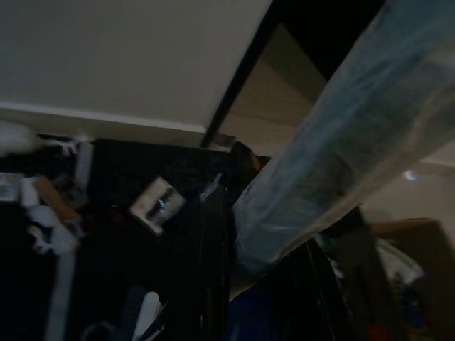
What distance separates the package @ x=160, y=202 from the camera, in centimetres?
That's 63 centimetres.

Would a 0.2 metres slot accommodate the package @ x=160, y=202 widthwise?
yes

